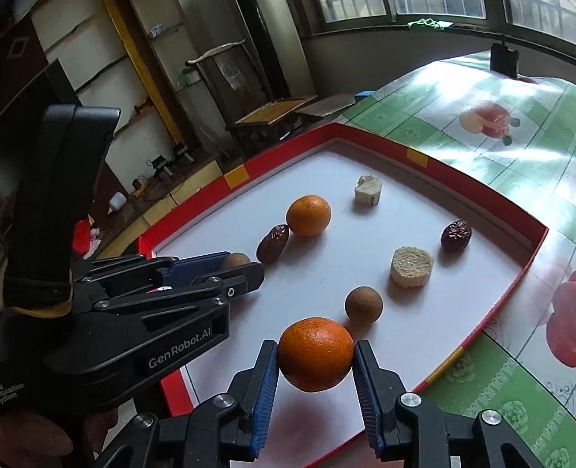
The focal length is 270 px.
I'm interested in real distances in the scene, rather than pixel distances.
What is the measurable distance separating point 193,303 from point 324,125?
27.2cm

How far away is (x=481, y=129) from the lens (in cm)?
26.8

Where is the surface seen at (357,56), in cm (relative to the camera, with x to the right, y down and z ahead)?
(40.5, -117.2, 145.3)

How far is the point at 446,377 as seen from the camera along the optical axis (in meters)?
0.117

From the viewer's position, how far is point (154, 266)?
0.534ft

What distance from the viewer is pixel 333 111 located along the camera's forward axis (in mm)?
1253

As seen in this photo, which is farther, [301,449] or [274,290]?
[274,290]

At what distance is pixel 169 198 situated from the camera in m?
1.565

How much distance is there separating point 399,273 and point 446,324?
0.043 m

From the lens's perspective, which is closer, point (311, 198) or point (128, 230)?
point (311, 198)

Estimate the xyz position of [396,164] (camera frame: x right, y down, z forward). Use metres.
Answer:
(0.108, -0.075, 0.258)

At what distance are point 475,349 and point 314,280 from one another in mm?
117

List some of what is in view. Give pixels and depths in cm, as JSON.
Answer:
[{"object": "orange", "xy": [316, 354], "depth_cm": 10.0}]

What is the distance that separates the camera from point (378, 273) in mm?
175

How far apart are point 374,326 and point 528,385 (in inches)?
4.24

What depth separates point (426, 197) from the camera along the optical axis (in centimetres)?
21.6

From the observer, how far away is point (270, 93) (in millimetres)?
1725

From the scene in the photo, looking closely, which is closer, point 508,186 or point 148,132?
point 508,186
